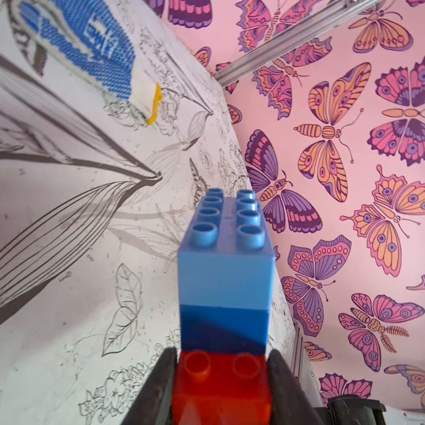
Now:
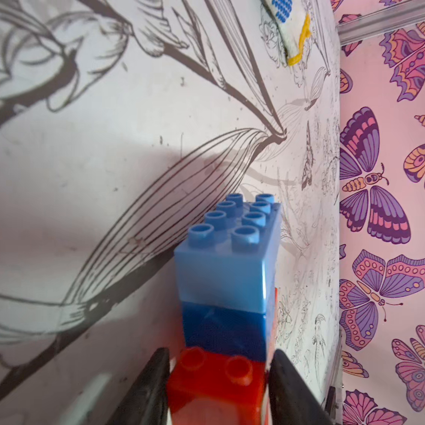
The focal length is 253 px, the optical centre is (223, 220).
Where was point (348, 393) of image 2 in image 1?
[321, 380]
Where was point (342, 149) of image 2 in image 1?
[249, 167]
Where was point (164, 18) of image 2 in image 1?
out of view
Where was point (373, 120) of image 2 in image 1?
[265, 139]
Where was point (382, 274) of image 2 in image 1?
[312, 261]
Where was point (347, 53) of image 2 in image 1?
[230, 92]
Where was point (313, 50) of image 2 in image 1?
[183, 103]
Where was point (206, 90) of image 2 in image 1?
[49, 170]
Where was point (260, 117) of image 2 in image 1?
[122, 172]
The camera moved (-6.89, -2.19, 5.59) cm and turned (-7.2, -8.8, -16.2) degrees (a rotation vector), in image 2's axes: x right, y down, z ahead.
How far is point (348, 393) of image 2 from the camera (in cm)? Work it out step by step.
In image 1: (321, 380)
Lens distortion: small, but non-square pixels can throw off triangulation
Depth ~ 72.1 cm
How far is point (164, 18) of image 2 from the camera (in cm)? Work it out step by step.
In image 1: out of view, so can't triangulate
Depth ~ 10.5 cm
